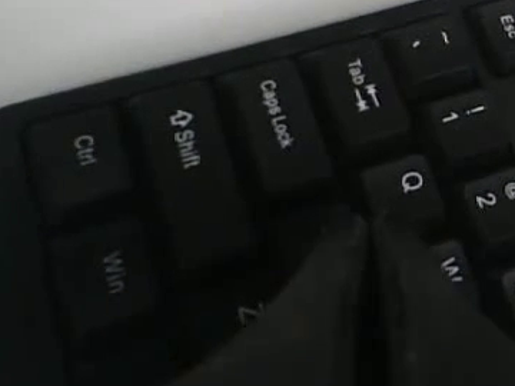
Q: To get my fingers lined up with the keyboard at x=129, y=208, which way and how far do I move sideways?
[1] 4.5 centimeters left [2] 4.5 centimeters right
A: 1
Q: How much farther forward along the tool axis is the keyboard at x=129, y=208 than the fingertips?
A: 2.0 centimeters
